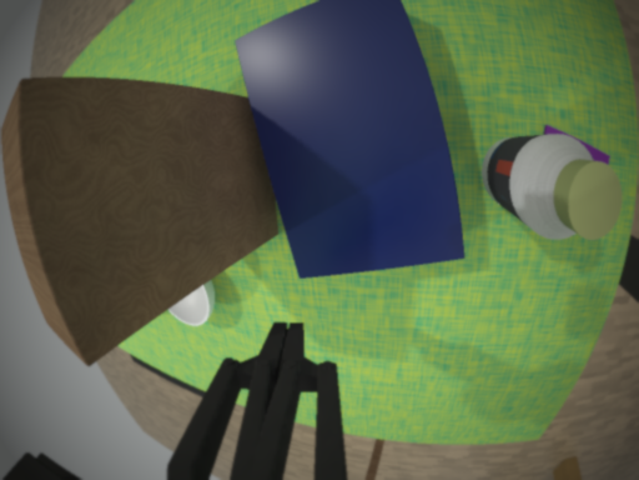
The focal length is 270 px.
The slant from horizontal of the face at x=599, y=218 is 0 deg.
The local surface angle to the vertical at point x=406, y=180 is 90 deg.
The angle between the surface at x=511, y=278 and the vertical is 90 deg.
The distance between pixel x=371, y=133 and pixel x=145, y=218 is 12 centimetres.
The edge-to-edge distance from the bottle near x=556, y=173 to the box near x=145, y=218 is 16 centimetres.
